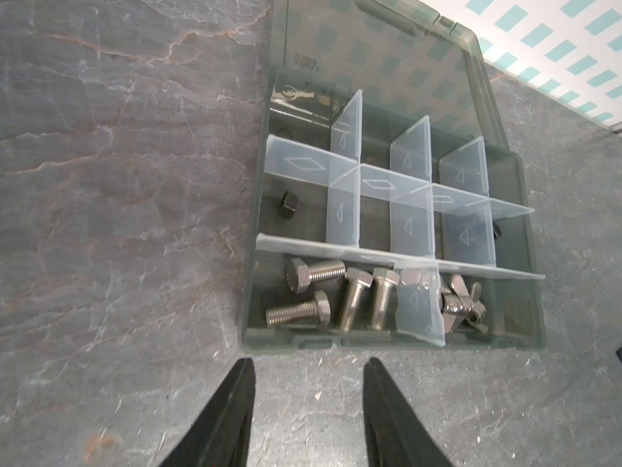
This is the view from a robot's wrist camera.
How far is the silver screws seen at [352, 299] to the spot at pixel [357, 114]?
(1) 14 cm (2) 25 cm
Answer: (1)
How far is the silver screws seen at [352, 299] from where the picture was taken?
(1) 10 cm (2) 5 cm (3) 22 cm
Answer: (3)
which is nearer, the spot at pixel [59, 318] or the spot at pixel [304, 383]
(1) the spot at pixel [59, 318] (2) the spot at pixel [304, 383]
Answer: (1)
Judge whether the spot at pixel [536, 32] lies more than 20 cm away from the camera.
(1) Yes (2) No
Answer: (1)
Depth estimate for the spot at pixel [15, 152], please.
(1) 11 cm (2) 27 cm (3) 17 cm
Answer: (3)
Give me the direct distance from the spot at pixel [59, 318] to the spot at pixel [304, 383].
(1) 36 cm (2) 18 cm (3) 74 cm (4) 152 cm
Answer: (2)
